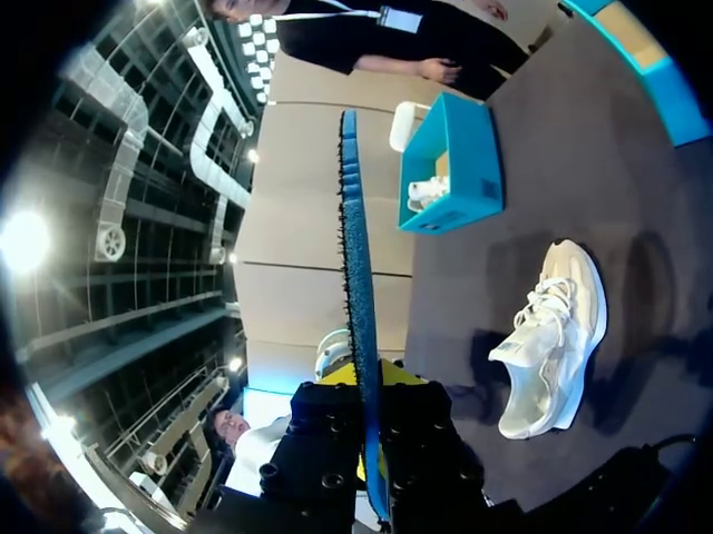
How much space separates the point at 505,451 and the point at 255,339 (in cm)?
209.7

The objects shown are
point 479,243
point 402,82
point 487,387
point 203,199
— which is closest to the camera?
point 487,387

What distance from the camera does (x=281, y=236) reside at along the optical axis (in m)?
1.684

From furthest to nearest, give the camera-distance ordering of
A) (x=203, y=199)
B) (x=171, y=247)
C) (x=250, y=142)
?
(x=250, y=142) → (x=203, y=199) → (x=171, y=247)

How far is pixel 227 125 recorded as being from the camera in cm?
369.7

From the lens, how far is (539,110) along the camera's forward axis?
28.7 centimetres

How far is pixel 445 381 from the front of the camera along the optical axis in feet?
2.068

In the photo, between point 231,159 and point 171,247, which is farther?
point 231,159

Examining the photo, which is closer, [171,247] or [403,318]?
[403,318]

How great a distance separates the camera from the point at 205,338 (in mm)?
4510

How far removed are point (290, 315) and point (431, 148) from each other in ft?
5.330

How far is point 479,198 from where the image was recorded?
0.433m

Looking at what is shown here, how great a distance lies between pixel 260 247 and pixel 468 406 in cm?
167.5

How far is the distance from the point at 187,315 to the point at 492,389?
5524 millimetres

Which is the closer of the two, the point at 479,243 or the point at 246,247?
the point at 479,243

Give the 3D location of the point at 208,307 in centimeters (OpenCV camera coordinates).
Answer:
(-397.3, 82.8, 467.0)

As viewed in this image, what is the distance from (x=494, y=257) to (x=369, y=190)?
1.592 m

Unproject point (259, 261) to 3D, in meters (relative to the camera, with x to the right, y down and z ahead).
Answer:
(-0.851, -0.087, 1.621)

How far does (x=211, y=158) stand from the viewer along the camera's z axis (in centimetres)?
361.8

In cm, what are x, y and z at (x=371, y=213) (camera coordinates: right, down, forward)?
(-0.6, -48.8, 184.9)

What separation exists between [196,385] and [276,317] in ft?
14.648

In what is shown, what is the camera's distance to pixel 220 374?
15.661 feet

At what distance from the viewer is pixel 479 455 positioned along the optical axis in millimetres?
382
